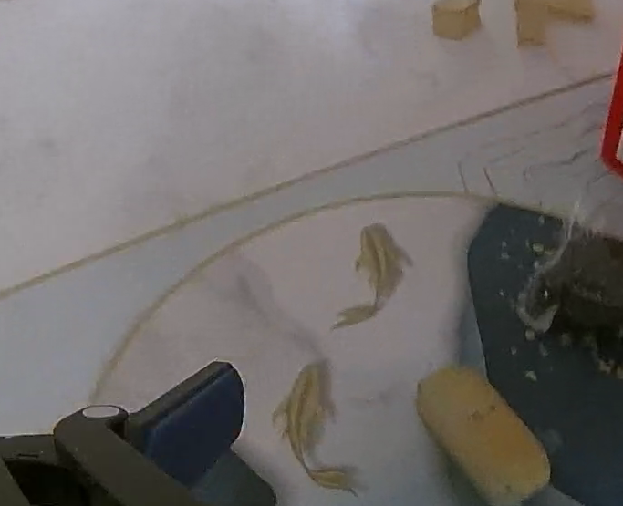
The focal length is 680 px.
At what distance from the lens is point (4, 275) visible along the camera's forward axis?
0.286m

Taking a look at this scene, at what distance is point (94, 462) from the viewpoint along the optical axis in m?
0.086

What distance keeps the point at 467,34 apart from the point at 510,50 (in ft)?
0.093

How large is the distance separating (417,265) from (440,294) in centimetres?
1.7

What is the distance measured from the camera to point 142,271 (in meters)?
0.281

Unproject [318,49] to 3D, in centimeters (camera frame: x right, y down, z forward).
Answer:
(0.2, -11.4, 37.7)

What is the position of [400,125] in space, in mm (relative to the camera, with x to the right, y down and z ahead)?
(43, -62, 328)

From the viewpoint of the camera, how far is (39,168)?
33.2 cm

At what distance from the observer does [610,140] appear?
286 mm

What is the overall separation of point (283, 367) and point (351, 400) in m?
0.028

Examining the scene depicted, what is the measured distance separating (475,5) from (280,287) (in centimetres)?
21.8

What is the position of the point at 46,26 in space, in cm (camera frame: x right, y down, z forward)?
(-18.8, -14.8, 43.0)

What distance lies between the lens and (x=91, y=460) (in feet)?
0.283

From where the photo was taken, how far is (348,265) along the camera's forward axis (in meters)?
0.272

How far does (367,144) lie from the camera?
0.320 meters

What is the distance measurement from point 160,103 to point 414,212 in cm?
15.7

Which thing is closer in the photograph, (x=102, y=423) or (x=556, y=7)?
(x=102, y=423)

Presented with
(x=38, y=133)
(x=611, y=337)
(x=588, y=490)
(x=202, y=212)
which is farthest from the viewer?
(x=38, y=133)

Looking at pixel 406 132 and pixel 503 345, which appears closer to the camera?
pixel 503 345

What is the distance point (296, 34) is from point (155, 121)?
0.341ft

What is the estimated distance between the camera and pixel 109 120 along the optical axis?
1.151ft

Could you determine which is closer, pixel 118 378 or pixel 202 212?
pixel 118 378

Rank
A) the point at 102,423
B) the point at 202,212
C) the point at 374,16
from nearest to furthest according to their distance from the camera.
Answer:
the point at 102,423 < the point at 202,212 < the point at 374,16
